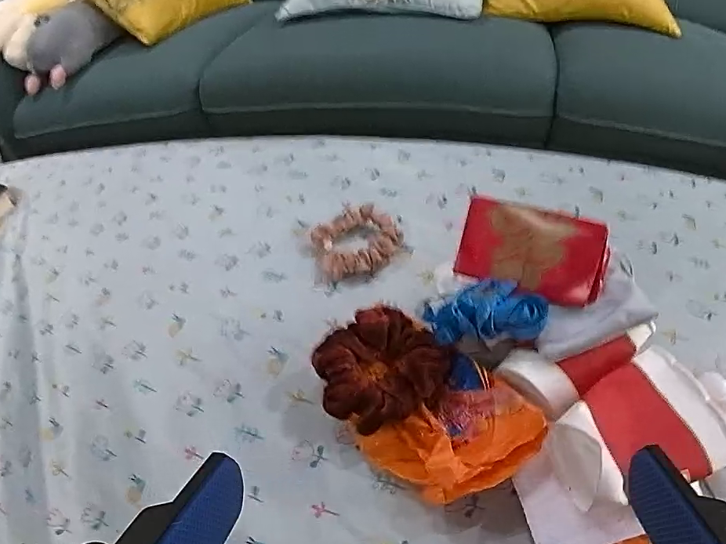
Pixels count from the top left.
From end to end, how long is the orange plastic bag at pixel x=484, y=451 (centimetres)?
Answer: 9.0
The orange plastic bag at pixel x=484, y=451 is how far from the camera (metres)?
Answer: 0.260
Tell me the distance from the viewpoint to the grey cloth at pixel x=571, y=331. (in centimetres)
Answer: 27.6
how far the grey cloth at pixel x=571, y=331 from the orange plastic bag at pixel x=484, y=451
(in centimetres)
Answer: 8.7
